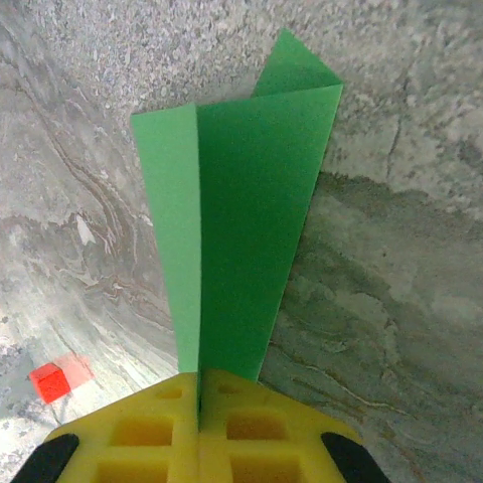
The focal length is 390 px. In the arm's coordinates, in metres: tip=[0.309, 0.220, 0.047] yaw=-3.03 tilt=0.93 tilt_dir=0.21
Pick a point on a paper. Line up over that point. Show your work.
Paper: at (245, 221)
Where the gripper would land: (291, 332)
Gap right in the image ≈ -0.015 m
Gap up in the image ≈ 0.031 m
Image right, in the arm's axes = (cos(yaw), sin(yaw)) = (cos(-3.03), sin(-3.03)) = (-0.994, -0.111)
Image up, in the arm's axes = (-sin(yaw), cos(yaw)) = (0.111, -0.994)
Move = gap right × image right + gap up × image up = -0.015 × (-0.994, -0.111) + 0.031 × (0.111, -0.994) = (0.018, -0.029) m
New position = tip + move = (0.309, 0.220) + (0.018, -0.029) = (0.327, 0.191) m
Length of the move = √(0.018² + (-0.029)²) = 0.034 m
Lined up to begin with (within 0.02 m)? 0.034 ≥ 0.02, so no
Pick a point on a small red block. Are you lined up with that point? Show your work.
Small red block: at (49, 382)
Where the gripper would land: (291, 332)
Gap right in the image ≈ -0.303 m
Gap up in the image ≈ -0.284 m
Image right, in the arm's axes = (cos(yaw), sin(yaw)) = (cos(-3.03), sin(-3.03)) = (-0.994, -0.111)
Image up, in the arm's axes = (-sin(yaw), cos(yaw)) = (0.111, -0.994)
Move = gap right × image right + gap up × image up = -0.303 × (-0.994, -0.111) + (-0.284) × (0.111, -0.994) = (0.270, 0.316) m
New position = tip + move = (0.309, 0.220) + (0.270, 0.316) = (0.579, 0.536) m
Length of the move = √(0.270² + 0.316²) = 0.416 m
Lined up (within 0.02 m)? 0.416 ≥ 0.02, so no
